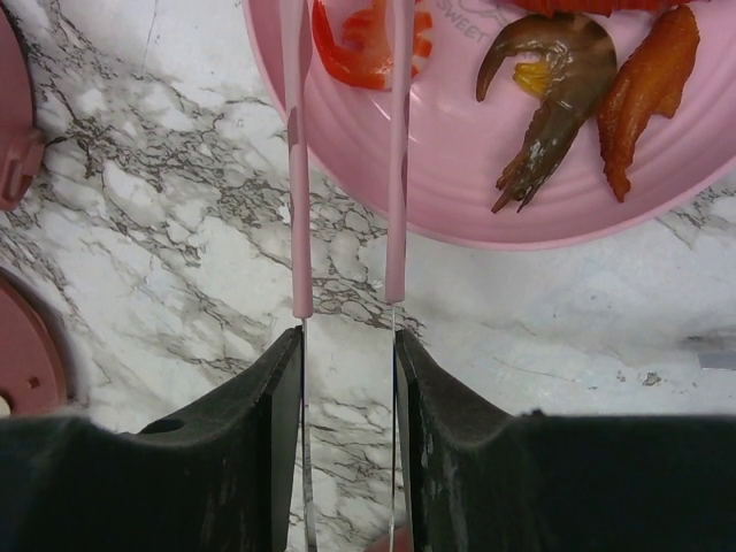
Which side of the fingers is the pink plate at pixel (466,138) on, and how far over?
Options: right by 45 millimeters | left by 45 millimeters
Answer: right by 45 millimeters
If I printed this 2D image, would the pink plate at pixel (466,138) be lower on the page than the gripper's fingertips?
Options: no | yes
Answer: no
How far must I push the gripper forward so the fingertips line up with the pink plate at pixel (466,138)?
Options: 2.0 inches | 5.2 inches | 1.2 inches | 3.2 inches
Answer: 3.2 inches
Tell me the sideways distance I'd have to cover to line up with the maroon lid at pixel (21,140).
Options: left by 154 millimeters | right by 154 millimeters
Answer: left by 154 millimeters
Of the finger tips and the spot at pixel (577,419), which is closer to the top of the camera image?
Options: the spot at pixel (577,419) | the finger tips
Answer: the finger tips
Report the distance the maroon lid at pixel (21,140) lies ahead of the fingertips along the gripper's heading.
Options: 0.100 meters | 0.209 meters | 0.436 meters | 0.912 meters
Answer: 0.100 meters
